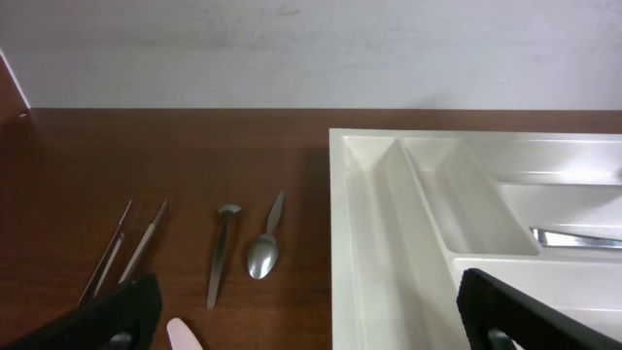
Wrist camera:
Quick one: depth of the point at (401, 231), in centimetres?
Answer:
about 34.5 cm
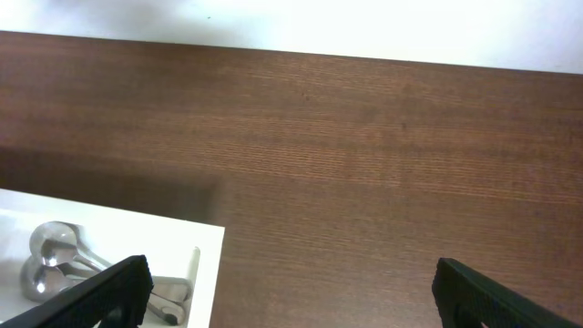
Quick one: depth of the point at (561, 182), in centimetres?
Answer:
about 30.7 cm
